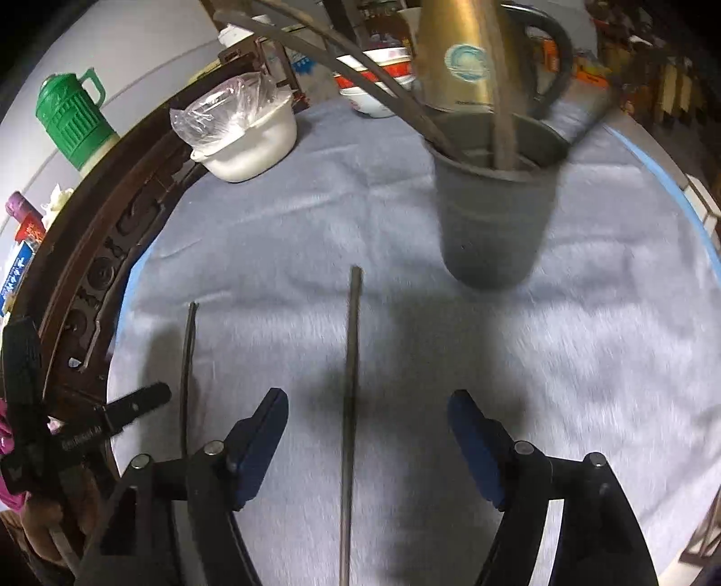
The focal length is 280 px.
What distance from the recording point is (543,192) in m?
0.100

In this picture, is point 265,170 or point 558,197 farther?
point 265,170

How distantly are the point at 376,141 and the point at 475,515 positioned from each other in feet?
1.309

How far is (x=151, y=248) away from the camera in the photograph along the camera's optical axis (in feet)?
1.224

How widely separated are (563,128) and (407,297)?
0.366m

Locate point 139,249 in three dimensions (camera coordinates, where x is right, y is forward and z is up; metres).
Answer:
(-0.428, 0.384, 0.131)

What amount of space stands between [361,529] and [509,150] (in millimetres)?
250

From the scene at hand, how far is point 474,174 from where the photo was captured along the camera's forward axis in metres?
0.103

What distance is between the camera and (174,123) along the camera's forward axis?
27.5cm

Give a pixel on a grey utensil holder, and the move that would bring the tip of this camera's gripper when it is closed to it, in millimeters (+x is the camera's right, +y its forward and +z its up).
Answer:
(491, 217), offset (62, -8, 87)

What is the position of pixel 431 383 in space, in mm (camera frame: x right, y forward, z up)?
(41, 165, -40)

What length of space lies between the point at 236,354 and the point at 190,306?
0.351 feet

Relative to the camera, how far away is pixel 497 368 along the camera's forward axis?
0.513ft

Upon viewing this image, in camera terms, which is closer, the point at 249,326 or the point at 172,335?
the point at 249,326

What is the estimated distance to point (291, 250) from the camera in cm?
25.3

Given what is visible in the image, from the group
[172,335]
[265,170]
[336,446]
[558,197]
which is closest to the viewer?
[336,446]

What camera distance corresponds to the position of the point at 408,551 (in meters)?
0.121

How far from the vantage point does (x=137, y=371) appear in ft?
0.826
